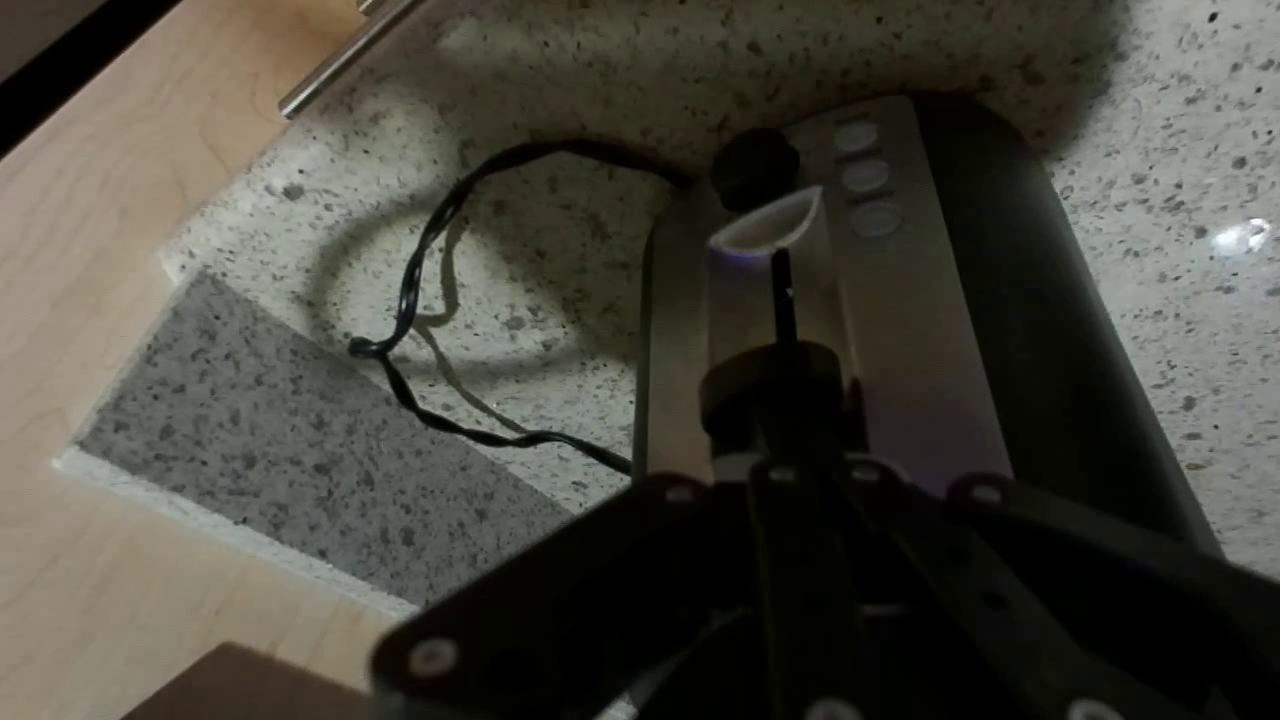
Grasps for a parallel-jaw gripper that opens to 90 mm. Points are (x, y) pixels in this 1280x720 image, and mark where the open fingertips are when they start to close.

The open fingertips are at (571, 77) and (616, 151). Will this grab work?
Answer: No

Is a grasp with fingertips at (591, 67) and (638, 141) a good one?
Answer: No

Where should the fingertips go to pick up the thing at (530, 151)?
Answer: [[443, 147], [495, 211]]

